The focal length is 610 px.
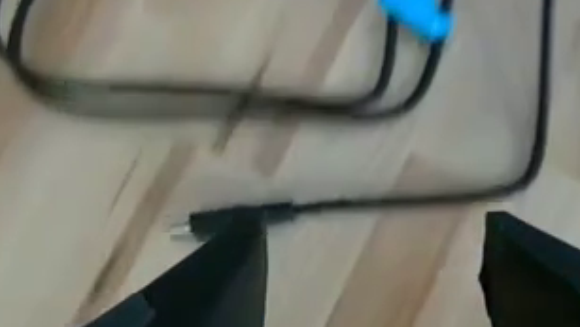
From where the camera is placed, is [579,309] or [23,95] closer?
[579,309]

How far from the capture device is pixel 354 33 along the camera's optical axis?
0.822 feet

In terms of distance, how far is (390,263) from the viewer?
23.4cm

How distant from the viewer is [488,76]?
9.50 inches

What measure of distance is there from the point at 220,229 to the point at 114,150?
0.056m

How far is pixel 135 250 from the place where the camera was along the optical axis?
0.246 meters

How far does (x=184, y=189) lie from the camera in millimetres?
248

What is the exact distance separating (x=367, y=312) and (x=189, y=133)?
9.9 cm

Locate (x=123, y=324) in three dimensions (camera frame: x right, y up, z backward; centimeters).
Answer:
(-1.7, -1.7, -6.6)

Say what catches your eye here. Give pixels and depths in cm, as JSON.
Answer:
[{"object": "blue tag", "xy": [414, 4], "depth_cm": 23.7}]

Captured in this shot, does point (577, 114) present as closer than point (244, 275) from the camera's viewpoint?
No

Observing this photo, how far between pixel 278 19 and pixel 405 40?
0.175ft

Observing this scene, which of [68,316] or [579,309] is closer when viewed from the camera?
[579,309]

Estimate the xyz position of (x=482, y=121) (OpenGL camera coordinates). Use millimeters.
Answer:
(76, 17, -239)

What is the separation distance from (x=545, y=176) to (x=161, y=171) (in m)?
0.151

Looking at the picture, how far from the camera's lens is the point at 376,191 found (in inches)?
9.40

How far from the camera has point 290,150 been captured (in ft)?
0.806

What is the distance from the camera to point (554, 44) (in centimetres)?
24.0
